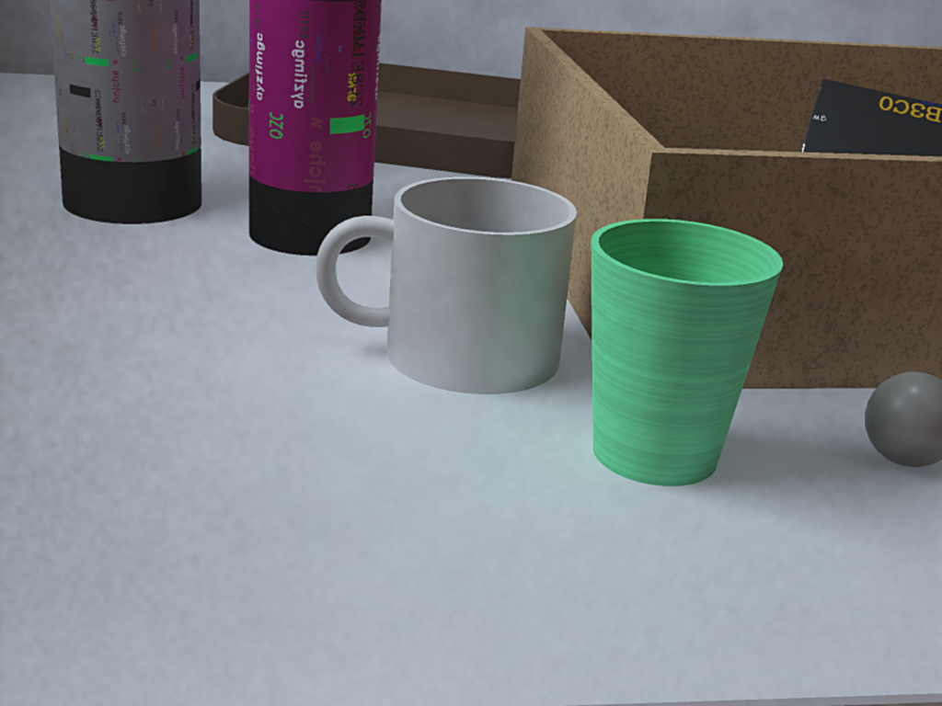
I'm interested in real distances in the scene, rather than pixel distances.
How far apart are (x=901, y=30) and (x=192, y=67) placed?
0.772 m

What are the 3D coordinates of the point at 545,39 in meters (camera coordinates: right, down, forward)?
(0.047, -0.199, 0.807)

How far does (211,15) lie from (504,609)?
845mm

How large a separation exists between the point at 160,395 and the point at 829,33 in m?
0.888

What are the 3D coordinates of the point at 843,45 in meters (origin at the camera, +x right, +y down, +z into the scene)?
(0.257, -0.212, 0.875)

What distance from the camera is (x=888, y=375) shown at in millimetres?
647

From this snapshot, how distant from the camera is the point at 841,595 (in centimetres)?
47.7

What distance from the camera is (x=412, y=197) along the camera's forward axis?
24.97 inches

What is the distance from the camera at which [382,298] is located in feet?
2.327

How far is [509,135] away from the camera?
3.417ft

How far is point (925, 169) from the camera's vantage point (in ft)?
1.971

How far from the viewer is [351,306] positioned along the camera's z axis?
24.71 inches

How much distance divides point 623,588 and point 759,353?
202 millimetres

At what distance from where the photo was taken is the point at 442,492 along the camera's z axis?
523 millimetres

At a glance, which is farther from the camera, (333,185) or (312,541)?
(333,185)

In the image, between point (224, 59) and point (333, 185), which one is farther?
point (224, 59)

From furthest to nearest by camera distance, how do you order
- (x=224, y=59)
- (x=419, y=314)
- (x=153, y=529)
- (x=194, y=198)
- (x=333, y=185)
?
(x=224, y=59) > (x=194, y=198) > (x=333, y=185) > (x=419, y=314) > (x=153, y=529)
